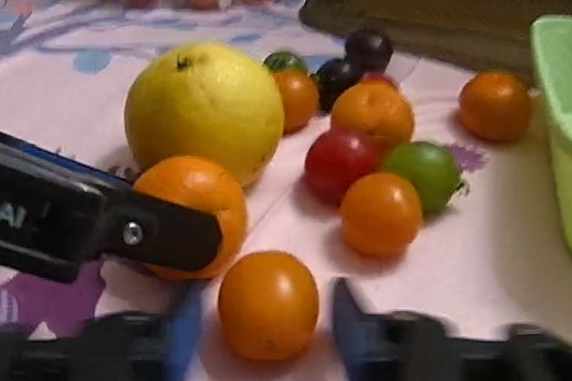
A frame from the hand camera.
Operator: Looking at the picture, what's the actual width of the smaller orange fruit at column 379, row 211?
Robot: 3 cm
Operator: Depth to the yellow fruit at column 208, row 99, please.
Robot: 20 cm
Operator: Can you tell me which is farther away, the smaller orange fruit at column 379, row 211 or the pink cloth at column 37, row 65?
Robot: the pink cloth
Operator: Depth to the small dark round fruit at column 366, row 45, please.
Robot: 33 cm
